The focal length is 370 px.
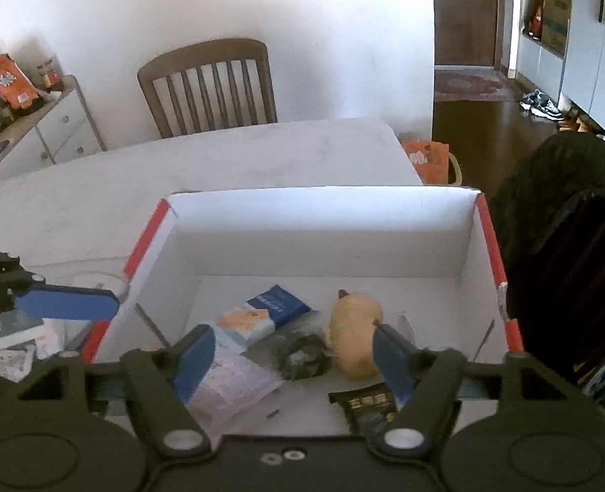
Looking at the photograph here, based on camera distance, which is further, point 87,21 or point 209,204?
point 87,21

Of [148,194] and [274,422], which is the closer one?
[274,422]

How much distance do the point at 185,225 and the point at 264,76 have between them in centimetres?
91.3

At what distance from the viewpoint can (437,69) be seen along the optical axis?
2.553 metres

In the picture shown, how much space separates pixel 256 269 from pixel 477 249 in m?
0.213

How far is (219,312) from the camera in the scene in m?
0.359

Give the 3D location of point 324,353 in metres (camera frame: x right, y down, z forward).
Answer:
(0.017, 0.083, 0.281)

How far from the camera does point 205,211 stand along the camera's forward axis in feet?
1.087

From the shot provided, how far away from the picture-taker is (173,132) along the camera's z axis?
1277 mm

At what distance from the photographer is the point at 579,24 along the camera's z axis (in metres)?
1.444

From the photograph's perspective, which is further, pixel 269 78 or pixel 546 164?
pixel 269 78

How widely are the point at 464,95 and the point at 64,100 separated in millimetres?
2370

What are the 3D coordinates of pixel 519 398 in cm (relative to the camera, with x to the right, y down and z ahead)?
(4.5, 3.1, 6.3)

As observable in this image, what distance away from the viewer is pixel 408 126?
131.3cm

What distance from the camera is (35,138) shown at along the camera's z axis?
0.919m

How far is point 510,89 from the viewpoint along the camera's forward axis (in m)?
2.313

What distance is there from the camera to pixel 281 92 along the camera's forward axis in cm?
122.5

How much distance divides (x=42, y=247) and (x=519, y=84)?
10.105 feet

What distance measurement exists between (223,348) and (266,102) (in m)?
1.044

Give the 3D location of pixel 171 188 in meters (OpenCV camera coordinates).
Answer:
(-0.194, -0.085, 0.530)

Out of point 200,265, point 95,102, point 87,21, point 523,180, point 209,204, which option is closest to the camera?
point 209,204

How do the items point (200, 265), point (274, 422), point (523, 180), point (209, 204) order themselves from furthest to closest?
point (523, 180) → point (200, 265) → point (209, 204) → point (274, 422)

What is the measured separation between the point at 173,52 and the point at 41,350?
1.051 metres
